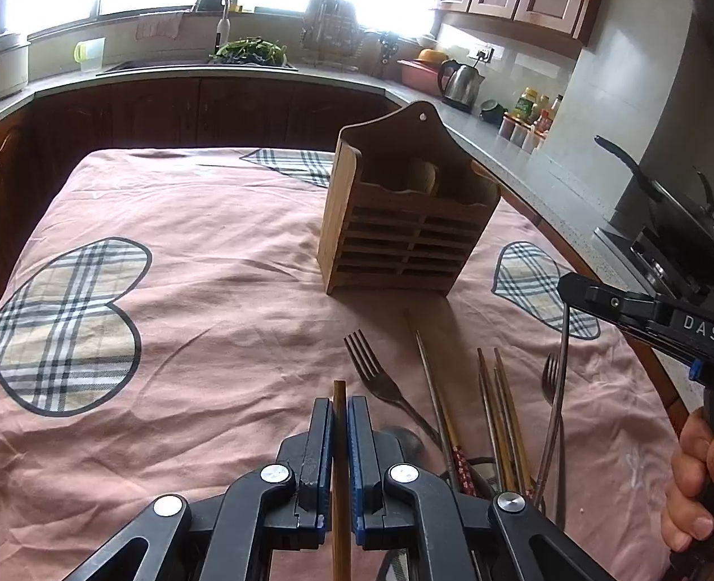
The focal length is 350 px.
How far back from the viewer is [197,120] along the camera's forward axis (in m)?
1.11

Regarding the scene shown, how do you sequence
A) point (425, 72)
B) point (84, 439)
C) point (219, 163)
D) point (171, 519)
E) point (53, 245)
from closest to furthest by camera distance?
point (171, 519) → point (84, 439) → point (53, 245) → point (219, 163) → point (425, 72)

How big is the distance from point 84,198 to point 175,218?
0.16m

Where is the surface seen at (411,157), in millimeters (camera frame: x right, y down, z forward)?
(53, -128, 316)

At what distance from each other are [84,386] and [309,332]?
18.9cm

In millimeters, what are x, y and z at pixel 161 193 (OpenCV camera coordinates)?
(-253, -133, 393)

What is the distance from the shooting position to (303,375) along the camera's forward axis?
0.26 m

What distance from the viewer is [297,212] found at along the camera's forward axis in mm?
421

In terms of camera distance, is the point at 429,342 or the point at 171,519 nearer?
the point at 171,519

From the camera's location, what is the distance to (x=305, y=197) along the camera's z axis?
18.26 inches

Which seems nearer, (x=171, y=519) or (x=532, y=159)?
(x=171, y=519)

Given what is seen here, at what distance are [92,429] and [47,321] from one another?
4.80 inches

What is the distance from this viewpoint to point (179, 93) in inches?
39.63

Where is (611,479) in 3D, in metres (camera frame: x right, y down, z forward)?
(0.263, 0.182, 0.242)

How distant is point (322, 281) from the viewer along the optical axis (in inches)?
13.72

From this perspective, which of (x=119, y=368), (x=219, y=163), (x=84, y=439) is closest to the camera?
(x=84, y=439)

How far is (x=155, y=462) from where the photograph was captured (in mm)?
171

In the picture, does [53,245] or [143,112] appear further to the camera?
[143,112]

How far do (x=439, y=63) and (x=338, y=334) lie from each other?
1.75 meters

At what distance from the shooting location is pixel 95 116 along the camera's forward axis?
2.990 ft

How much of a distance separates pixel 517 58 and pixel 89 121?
1808 millimetres

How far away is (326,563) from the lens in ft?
0.52

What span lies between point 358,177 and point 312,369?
15.2 centimetres
